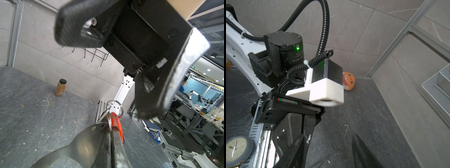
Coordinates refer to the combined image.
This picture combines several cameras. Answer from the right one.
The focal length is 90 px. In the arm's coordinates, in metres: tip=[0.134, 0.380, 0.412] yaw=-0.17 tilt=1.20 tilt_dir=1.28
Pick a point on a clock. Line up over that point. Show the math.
Clock: at (234, 151)
Going straight down, the gripper lands at: (298, 163)
Error right in the image ≈ -0.218 m
Error up in the image ≈ 0.027 m
Image right, in the arm's axes = (cos(yaw), sin(yaw)) = (cos(-0.17), sin(-0.17)) = (0.986, -0.169)
Image up, in the arm's axes = (-sin(yaw), cos(yaw)) = (0.169, 0.986)
Move = error right × image right + error up × image up = -0.218 × (0.986, -0.169) + 0.027 × (0.169, 0.986) = (-0.210, 0.063) m
Target = tip + move = (0.134, 0.380) + (-0.210, 0.063) = (-0.076, 0.443) m
Length of the move = √((-0.210)² + 0.063²) = 0.219 m
Lined up to begin with (within 0.02 m)? 0.219 ≥ 0.02, so no
